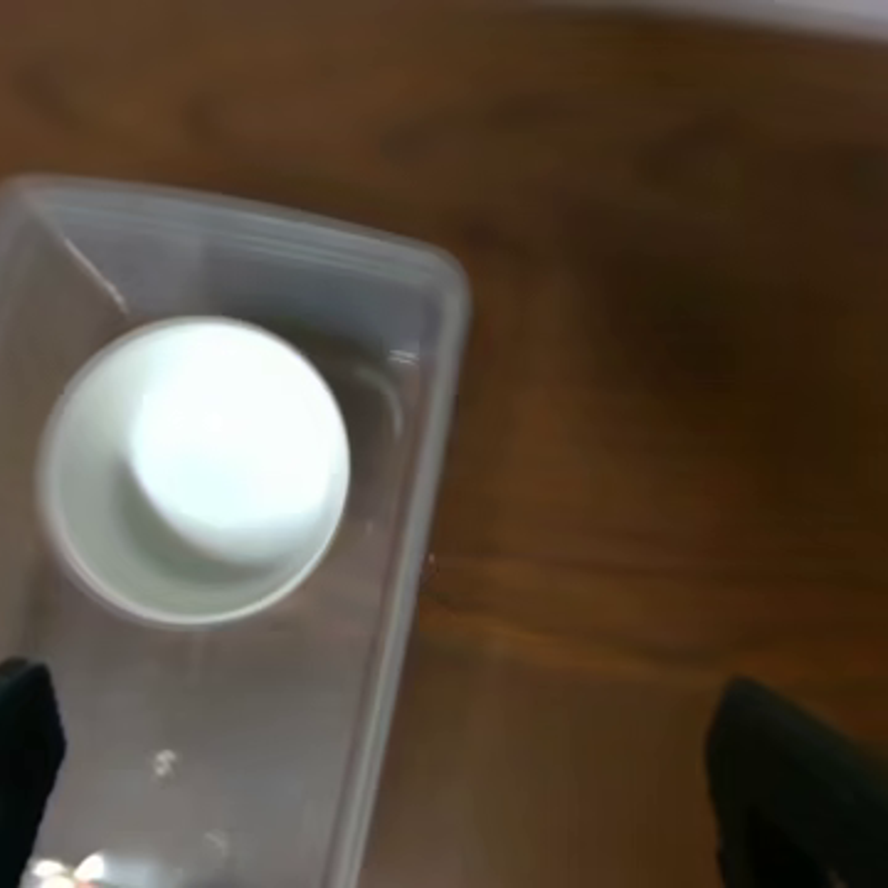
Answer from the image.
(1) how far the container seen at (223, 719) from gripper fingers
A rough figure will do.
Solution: The fingertips are 28 centimetres from the container seen at (223, 719).
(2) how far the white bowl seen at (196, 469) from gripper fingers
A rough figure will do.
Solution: The fingertips are 25 centimetres from the white bowl seen at (196, 469).
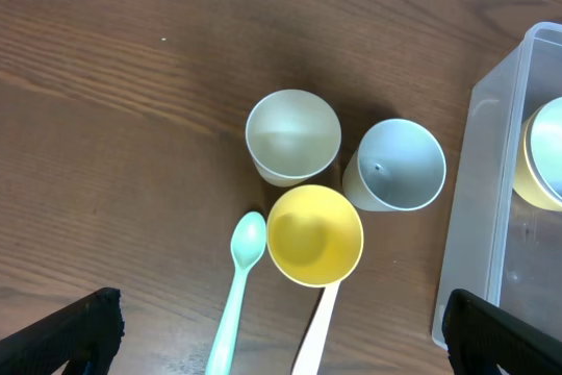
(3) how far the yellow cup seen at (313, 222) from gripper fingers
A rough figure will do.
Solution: The fingertips are 24 centimetres from the yellow cup seen at (313, 222).
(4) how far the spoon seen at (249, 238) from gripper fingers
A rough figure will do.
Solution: The fingertips are 23 centimetres from the spoon seen at (249, 238).
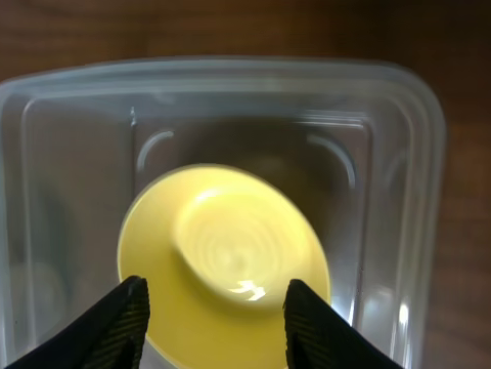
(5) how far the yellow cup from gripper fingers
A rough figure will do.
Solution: The fingertips are 10 centimetres from the yellow cup.
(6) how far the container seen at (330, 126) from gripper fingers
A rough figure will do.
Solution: The fingertips are 13 centimetres from the container seen at (330, 126).
